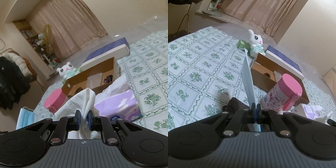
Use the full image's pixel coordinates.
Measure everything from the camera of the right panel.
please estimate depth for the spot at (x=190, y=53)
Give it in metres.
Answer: 0.335 m
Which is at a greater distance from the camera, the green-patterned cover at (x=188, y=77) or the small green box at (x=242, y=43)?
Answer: The small green box
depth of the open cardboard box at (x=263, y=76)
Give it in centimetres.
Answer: 37.5 cm
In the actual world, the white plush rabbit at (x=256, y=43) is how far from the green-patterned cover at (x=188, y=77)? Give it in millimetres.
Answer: 439 mm
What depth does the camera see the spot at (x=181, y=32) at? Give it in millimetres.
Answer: 1157 mm
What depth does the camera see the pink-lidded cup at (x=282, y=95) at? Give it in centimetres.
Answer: 28.9 cm
